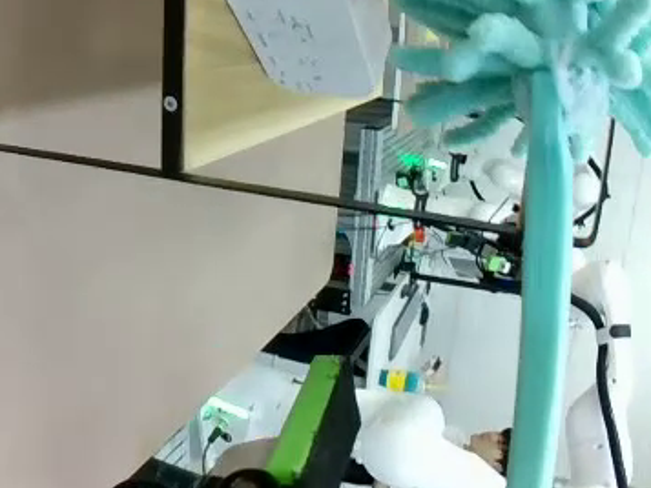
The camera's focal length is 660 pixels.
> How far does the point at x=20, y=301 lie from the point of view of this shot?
Approximately 54.1 centimeters.
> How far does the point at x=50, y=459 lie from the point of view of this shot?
Approximately 63.0 centimeters.
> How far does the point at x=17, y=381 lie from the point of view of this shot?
Approximately 54.9 centimeters.
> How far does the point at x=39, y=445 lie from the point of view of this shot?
Approximately 60.5 centimeters.
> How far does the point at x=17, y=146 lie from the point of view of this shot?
Approximately 45.2 centimeters.
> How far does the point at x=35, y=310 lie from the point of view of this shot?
Approximately 57.0 centimeters.
